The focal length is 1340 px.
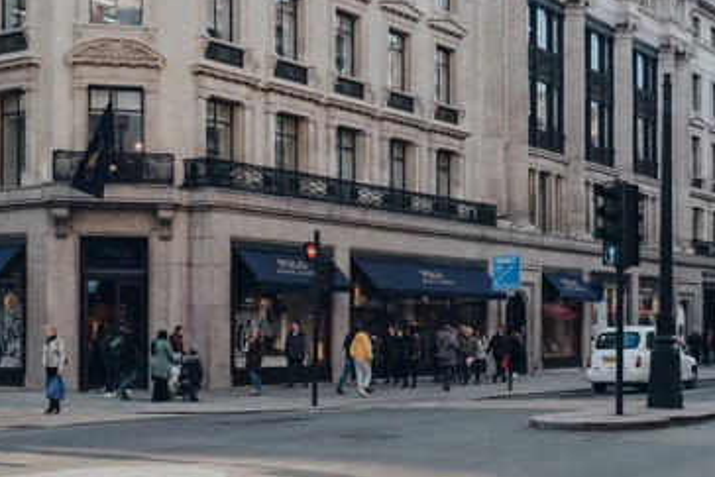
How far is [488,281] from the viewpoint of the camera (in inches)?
1763

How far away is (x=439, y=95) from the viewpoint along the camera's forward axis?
44895 millimetres

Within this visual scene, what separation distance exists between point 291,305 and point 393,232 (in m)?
5.23

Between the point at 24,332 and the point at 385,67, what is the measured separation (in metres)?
14.5

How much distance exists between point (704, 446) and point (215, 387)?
17950mm

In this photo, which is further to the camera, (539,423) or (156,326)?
(156,326)

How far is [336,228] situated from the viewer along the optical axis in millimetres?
38463

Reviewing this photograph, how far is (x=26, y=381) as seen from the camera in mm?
33209

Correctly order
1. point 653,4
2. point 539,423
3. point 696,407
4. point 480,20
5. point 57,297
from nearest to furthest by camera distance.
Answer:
point 539,423 < point 696,407 < point 57,297 < point 480,20 < point 653,4

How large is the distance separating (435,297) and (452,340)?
5.77m

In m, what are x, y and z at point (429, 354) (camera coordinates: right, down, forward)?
(2.31, 3.73, 43.29)

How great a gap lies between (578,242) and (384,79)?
47.2 ft

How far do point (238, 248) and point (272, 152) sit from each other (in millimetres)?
3412

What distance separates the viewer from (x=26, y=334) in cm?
3325

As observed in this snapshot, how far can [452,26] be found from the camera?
45.1 meters

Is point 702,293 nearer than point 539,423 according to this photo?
No

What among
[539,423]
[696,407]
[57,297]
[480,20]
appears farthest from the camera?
[480,20]

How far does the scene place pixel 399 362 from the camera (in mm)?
38333

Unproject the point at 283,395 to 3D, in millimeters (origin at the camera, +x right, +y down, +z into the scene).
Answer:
(-1761, 3761, 32387)

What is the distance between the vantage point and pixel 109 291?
3356 cm

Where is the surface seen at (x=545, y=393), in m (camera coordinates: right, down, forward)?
(4.83, 3.99, 34.56)

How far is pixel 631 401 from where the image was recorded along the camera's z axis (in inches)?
1137

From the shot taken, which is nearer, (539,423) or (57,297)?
(539,423)
